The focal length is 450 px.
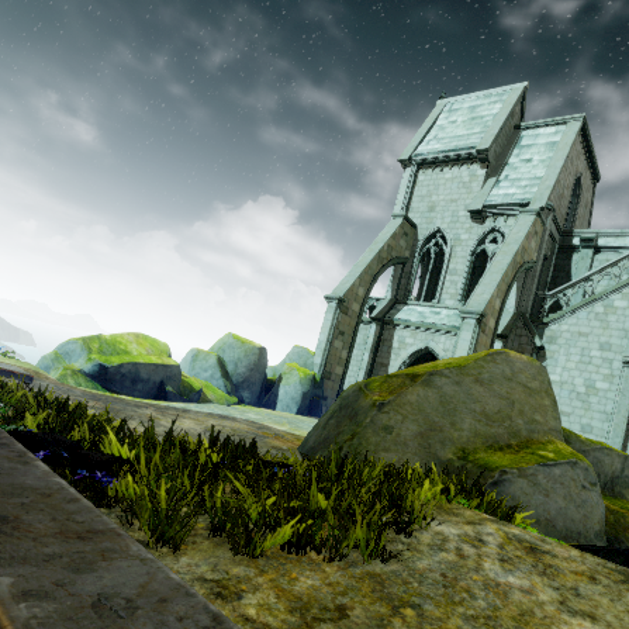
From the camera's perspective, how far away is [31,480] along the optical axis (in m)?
2.71

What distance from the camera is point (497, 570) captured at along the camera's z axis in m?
2.91

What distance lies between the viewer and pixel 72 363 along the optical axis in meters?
11.9

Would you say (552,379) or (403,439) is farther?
(552,379)

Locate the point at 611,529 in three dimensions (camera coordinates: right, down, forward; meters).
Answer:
(5.44, 3.95, 7.61)

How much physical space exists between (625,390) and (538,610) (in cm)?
1774

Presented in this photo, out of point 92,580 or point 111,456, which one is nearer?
point 92,580

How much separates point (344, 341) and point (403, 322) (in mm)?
3688

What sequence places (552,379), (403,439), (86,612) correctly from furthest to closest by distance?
(552,379), (403,439), (86,612)

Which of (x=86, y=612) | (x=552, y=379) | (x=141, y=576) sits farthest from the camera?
(x=552, y=379)

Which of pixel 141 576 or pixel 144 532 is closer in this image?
pixel 141 576

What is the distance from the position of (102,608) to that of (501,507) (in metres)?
4.94

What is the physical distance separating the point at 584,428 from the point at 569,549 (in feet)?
59.1

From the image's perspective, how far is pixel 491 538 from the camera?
135 inches

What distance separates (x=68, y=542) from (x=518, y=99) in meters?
30.0

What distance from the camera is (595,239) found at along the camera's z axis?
22.6m

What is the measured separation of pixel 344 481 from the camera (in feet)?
13.1

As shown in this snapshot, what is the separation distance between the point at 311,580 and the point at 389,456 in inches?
200

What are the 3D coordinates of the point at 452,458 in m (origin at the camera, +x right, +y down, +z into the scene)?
(2.44, 2.55, 7.59)

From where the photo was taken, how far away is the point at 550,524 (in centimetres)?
681

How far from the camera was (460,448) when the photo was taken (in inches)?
307

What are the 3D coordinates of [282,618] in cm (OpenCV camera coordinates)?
(-17, 158, 219)

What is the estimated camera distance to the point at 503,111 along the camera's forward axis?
2561 centimetres
